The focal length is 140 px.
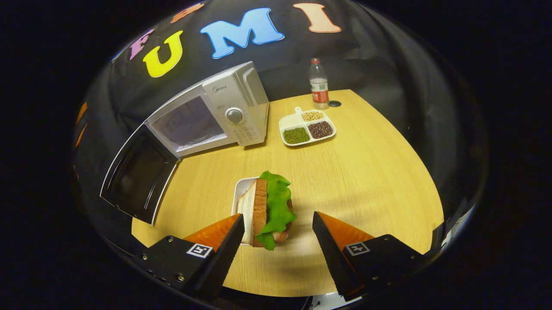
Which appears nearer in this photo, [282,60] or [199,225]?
[199,225]

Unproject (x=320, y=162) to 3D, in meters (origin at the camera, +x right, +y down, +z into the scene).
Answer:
(0.103, 0.012, 0.319)

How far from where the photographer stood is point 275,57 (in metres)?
0.46

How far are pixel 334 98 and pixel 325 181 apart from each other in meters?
0.44

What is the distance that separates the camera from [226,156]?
0.43 meters

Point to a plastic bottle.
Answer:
(319,82)

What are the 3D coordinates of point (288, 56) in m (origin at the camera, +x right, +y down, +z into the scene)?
(0.050, -0.515, 0.456)

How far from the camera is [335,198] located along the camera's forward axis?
25.0cm

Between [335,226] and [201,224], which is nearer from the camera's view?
[335,226]

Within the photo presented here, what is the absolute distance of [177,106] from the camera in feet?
0.93

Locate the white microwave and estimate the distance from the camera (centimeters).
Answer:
(228, 110), 30.1 centimeters

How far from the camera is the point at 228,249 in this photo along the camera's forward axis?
82 millimetres

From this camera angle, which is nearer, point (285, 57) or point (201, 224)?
point (201, 224)

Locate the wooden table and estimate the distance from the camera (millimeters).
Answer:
[371,172], 260 millimeters

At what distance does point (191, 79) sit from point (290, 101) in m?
0.52

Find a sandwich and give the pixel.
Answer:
(270,200)

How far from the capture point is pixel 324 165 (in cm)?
30.9

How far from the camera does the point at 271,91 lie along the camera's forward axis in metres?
0.60

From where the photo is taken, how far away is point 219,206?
30.9 cm

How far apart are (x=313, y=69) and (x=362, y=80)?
361 mm

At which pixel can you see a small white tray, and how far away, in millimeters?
(241, 187), 295 millimeters

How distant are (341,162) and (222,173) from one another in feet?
1.08
